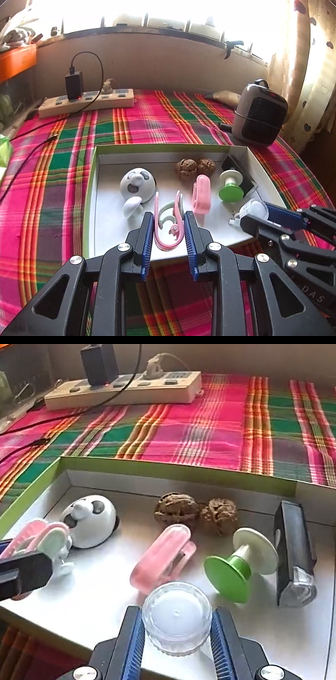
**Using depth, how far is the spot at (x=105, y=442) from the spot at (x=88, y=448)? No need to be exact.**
0.02 m

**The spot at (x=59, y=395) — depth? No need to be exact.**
0.46 m

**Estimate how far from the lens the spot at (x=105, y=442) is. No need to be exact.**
0.34 m

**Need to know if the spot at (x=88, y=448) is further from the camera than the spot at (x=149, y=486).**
yes

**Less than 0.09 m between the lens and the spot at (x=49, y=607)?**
no

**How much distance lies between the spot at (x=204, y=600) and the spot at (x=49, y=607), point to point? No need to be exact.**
0.12 m

